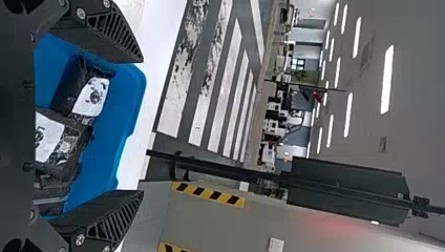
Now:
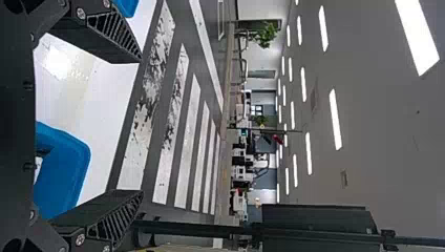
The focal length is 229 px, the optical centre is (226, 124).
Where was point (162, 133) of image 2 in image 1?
[200, 79]
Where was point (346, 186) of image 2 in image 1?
[384, 153]
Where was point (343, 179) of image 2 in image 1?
[382, 145]
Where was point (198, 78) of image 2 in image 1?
[241, 24]
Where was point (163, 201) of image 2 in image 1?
[197, 143]
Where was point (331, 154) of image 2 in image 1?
[373, 119]
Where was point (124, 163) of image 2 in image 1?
[165, 103]
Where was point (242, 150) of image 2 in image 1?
[278, 105]
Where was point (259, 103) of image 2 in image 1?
[302, 57]
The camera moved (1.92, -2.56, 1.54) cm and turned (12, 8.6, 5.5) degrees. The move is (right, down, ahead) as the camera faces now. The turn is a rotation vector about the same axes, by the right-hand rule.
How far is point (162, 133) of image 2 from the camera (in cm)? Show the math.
Match in image 1: (200, 79)
Lens distortion: small
Without the rotation = (200, 79) rotated by (-12, -8.6, -5.5) degrees = (163, 131)
Shift in y = 131 − 133 = -2 px, too small to triangulate
Depth by eye ≈ 273.4 cm
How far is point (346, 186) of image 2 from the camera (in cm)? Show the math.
Match in image 1: (384, 153)
Lens distortion: small
Without the rotation = (384, 153) rotated by (-12, -8.6, -5.5) degrees = (347, 186)
Shift in x = 347 − 346 = 1 px, too small to triangulate
Depth by eye ≈ 398.9 cm
